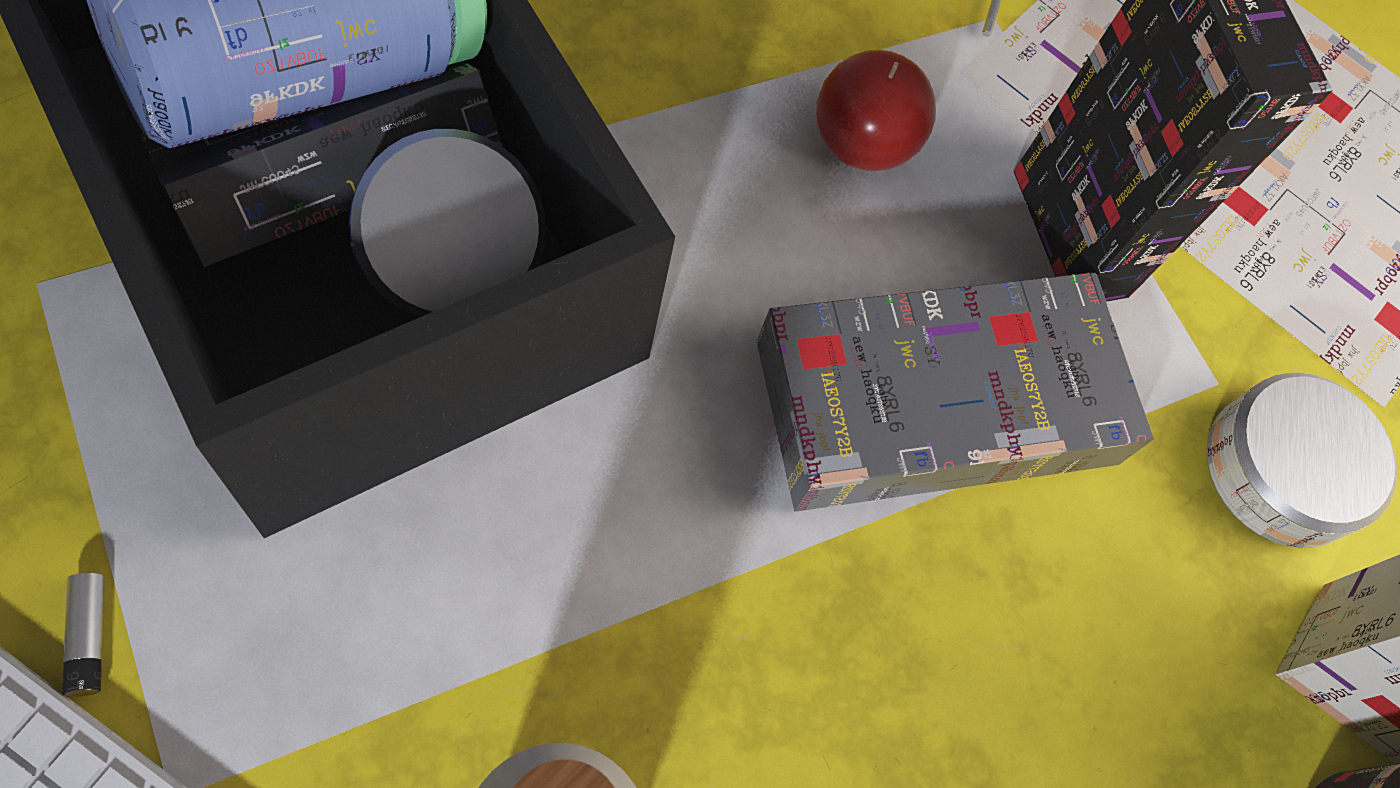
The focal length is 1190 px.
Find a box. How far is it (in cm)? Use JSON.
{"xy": [1164, 131], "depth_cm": 53.5}
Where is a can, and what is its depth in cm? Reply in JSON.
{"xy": [1301, 461], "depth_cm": 58.5}
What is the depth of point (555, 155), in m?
0.549
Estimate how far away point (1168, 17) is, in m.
0.518
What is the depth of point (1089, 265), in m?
0.614
